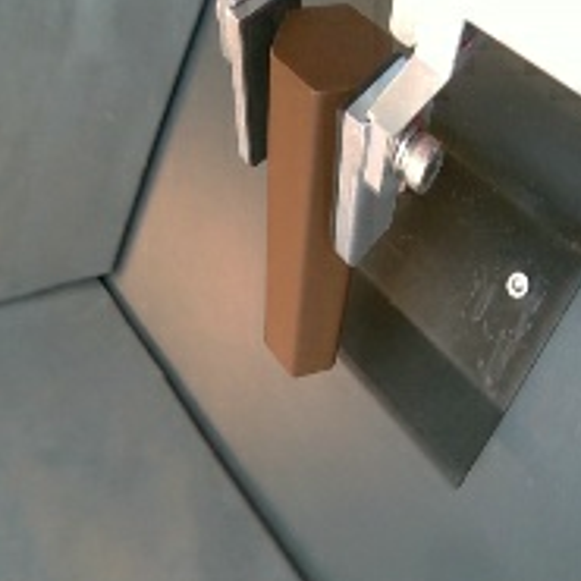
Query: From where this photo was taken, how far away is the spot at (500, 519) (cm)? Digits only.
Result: 26.0
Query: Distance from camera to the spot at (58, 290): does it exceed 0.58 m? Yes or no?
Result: No
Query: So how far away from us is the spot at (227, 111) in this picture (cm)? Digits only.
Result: 35.4
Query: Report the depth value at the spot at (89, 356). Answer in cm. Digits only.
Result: 40.0
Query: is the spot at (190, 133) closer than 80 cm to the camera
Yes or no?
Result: Yes
